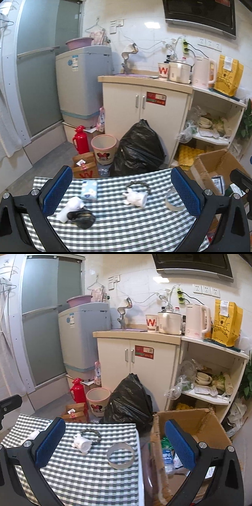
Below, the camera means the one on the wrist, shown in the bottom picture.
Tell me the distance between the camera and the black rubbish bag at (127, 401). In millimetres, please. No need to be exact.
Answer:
887 mm
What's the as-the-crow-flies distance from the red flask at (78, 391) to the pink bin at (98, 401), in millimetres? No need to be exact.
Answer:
252 mm
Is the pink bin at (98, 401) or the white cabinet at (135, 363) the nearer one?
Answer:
the white cabinet
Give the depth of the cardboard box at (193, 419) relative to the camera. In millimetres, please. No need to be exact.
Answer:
370 mm
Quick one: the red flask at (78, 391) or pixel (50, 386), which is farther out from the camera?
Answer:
pixel (50, 386)
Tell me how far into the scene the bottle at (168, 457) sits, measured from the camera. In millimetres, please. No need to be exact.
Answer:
287 mm
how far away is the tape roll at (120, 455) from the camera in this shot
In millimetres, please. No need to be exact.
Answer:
319 mm
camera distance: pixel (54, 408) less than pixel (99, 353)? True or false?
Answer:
false
